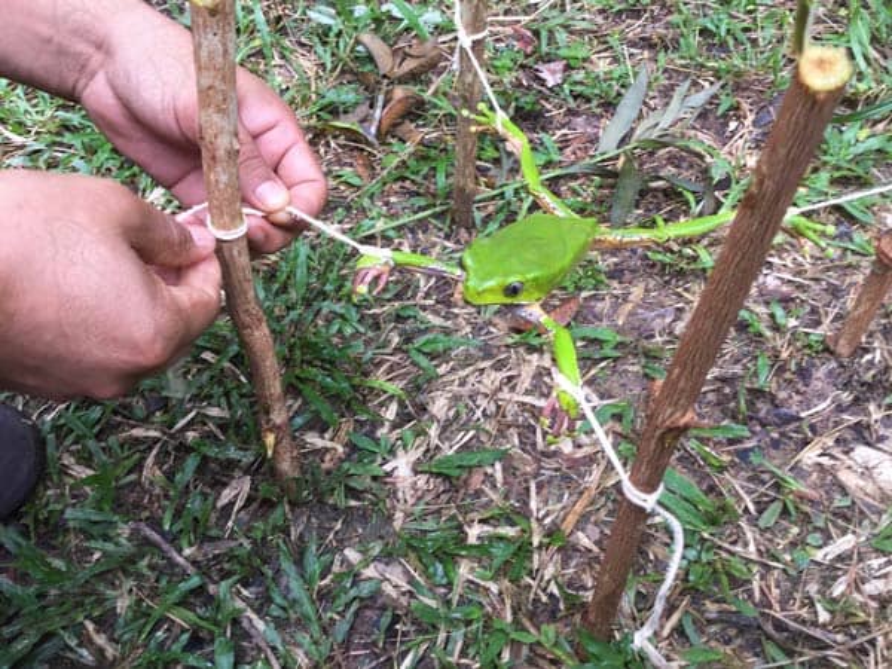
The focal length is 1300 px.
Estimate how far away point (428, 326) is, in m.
1.318
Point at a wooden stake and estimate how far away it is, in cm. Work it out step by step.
Pixel: (723, 305)
Opposite edges: (589, 626), (830, 51)
Apparent size = sqrt((830 - 589)**2 + (626 - 51)**2) = 623 px
Physical size ~ 37.5 cm
Depth = focal length * physical size / apparent size = 1300 * 37.5 / 623 = 78.3 cm
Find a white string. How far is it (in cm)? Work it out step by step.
Pixel: (296, 214)
Opposite edges: (180, 211), (391, 251)
Apparent size = sqrt((391 - 180)**2 + (251 - 211)**2) = 215 px
Physical size ~ 17.2 cm
Depth = focal length * physical size / apparent size = 1300 * 17.2 / 215 = 104.0 cm
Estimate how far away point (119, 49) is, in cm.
107.6
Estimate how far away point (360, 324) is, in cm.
131.7
